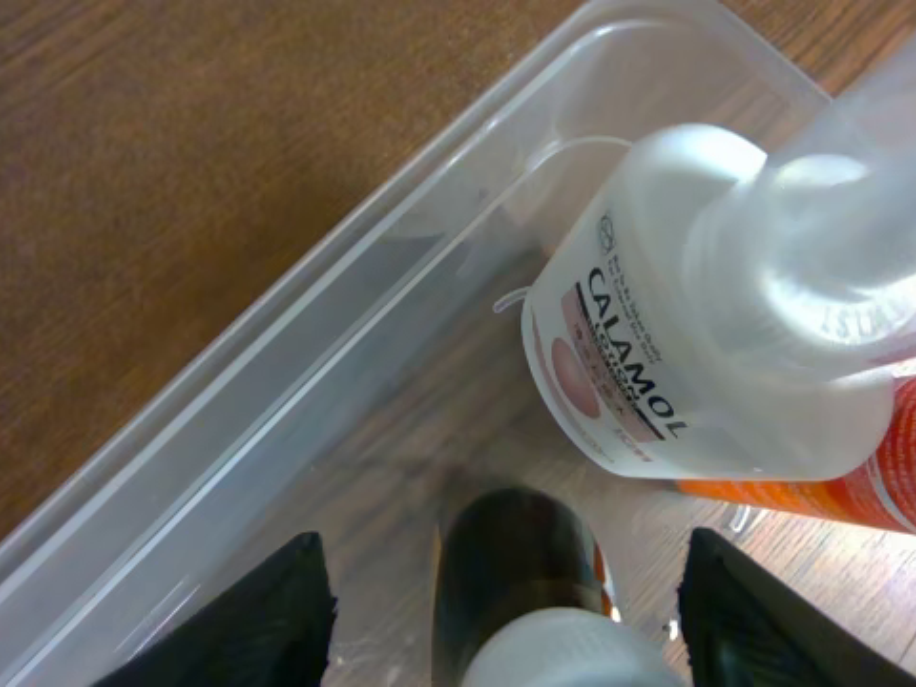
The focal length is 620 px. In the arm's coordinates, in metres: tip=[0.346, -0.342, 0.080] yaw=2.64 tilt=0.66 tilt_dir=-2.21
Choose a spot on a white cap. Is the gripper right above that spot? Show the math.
White cap: at (562, 647)
Going straight down, the gripper lands at: (505, 564)
Gap right in the picture ≈ 0.003 m
Gap up in the picture ≈ -0.006 m
Picture right, in the arm's axes = (cos(yaw), sin(yaw)) = (cos(2.64), sin(2.64)) = (-0.877, 0.481)
Picture up, in the arm's axes = (-sin(yaw), cos(yaw)) = (-0.481, -0.877)
Move = gap right × picture right + gap up × picture up = 0.003 × (-0.877, 0.481) + (-0.006) × (-0.481, -0.877) = (0.000, 0.007) m
Target = tip + move = (0.346, -0.342) + (0.000, 0.007) = (0.346, -0.335) m
Distance to move = √(0.000² + 0.007²) = 0.007 m
Lined up (within 0.02 m)? 0.007 < 0.02, so yes
